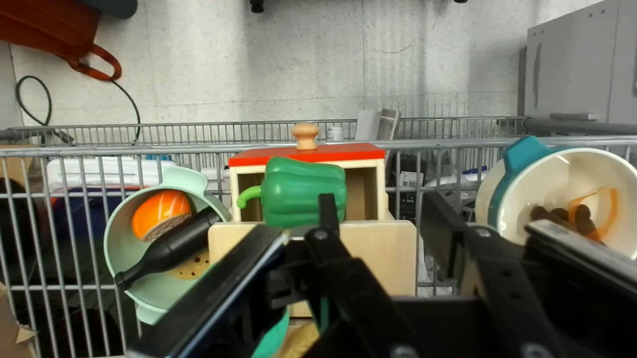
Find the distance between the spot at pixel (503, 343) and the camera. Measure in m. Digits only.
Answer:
0.071
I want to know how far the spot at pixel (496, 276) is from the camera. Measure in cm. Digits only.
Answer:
9.5
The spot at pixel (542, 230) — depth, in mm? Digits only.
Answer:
123
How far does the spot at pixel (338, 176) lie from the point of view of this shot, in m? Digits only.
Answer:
0.244
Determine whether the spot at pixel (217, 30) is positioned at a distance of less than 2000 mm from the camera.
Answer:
yes
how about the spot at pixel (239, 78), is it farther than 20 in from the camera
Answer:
yes
